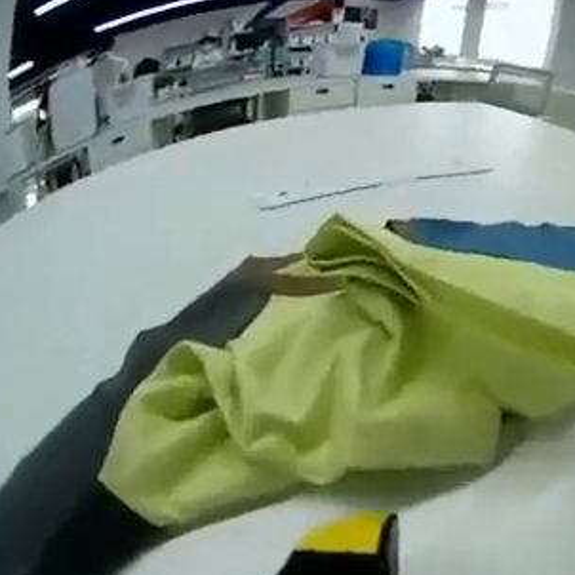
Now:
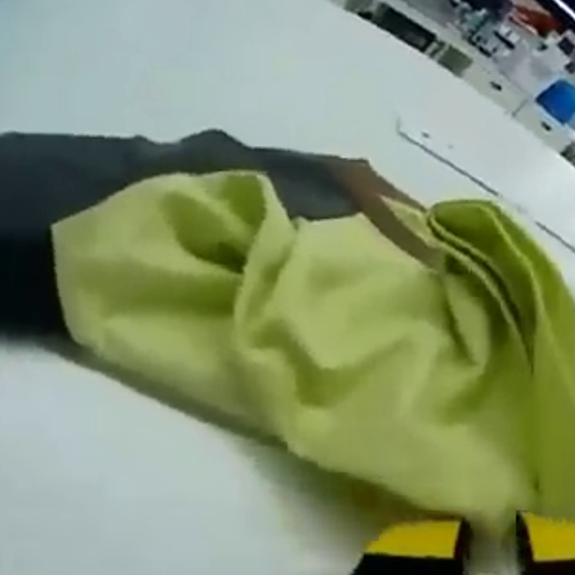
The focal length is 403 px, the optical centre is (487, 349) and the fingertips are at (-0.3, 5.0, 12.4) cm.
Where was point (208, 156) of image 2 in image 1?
[148, 352]
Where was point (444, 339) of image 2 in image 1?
[365, 336]
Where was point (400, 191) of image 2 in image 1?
[287, 255]
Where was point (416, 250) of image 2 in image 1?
[320, 287]
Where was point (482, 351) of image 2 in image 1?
[394, 323]
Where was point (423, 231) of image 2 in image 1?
[314, 271]
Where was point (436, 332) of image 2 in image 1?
[357, 335]
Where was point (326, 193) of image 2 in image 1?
[237, 306]
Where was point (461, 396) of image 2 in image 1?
[396, 366]
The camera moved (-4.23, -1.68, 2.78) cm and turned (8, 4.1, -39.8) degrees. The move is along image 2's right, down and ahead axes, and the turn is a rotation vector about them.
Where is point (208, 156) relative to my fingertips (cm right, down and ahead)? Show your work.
Match in image 1: (148, 352)
Lens distortion: too large to triangulate
Depth: about 14.6 cm
Right of the camera: about -13.8 cm
Down from the camera: about -9.5 cm
Offset = (right, down, depth) - fingertips = (-13.8, -9.5, 14.6) - (-0.3, 5.0, 12.4) = (-13.5, -14.5, 2.2) cm
Is that point where the fingertips would close? no
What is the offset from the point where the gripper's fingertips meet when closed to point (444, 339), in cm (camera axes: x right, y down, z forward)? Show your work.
Match in image 1: (365, 336)
Lens distortion: small
With the camera's turn undone = (365, 336) rotated by (-8, -4.1, 39.8) degrees = (355, 302)
Shift in x = 355 - 444 = -89 px
Pixels from centre = 355 - 487 = -132 px
Depth = (focal length * move right - pixels from centre * move ahead) / shift = (403 * (-4.23) - (-132) * 2.78) / (-89) = (-1704.69 - (-366.96)) / (-89) = -1337.73 / (-89) = 15.0 cm
Right of the camera = (x - centre x) * depth / focal length = (444 - 487) * 15.0 / 403 = -1.6 cm
Down from the camera = (y - centre y) * depth / focal length = (339 - 349) * 15.0 / 403 = -0.4 cm
Offset = (right, down, depth) - fingertips = (-1.6, -0.4, 15.0) - (-0.3, 5.0, 12.4) = (-1.3, -5.4, 2.6) cm
Is that point where the fingertips would close? no
